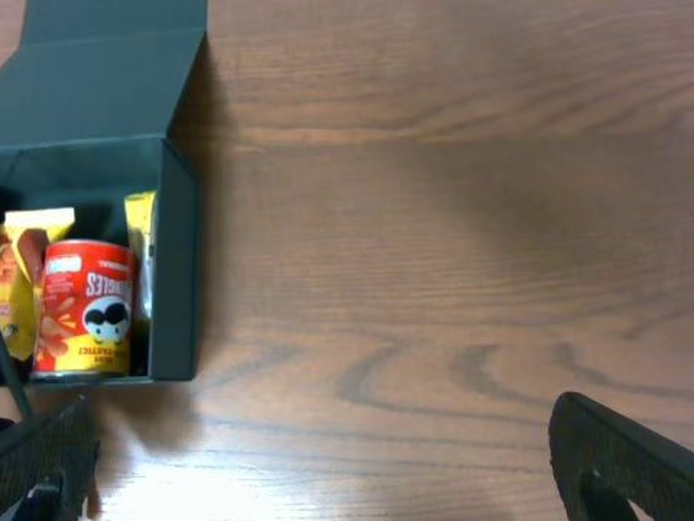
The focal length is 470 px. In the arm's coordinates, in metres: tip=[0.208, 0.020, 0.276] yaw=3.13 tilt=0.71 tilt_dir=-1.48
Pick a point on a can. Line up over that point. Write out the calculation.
Can: pixel (90, 267)
Spot straight below the gripper: (349, 400)
Gap right in the image ~ -0.191 m
Gap up in the image ~ 0.096 m
Image right, in the arm's axes = (cos(yaw), sin(yaw)) = (cos(3.13), sin(3.13)) = (-1.000, 0.012)
Image up, in the arm's axes = (-sin(yaw), cos(yaw)) = (-0.012, -1.000)
Move = gap right * image right + gap up * image up = -0.191 * (-1.000, 0.012) + 0.096 * (-0.012, -1.000) = (0.190, -0.098) m
Target = tip + move = (0.208, 0.020) + (0.190, -0.098) = (0.398, -0.078) m
Length of the move = sqrt(0.190**2 + (-0.098)**2) = 0.214 m
Lined up already (within 0.02 m)? 0.214 >= 0.02, so no
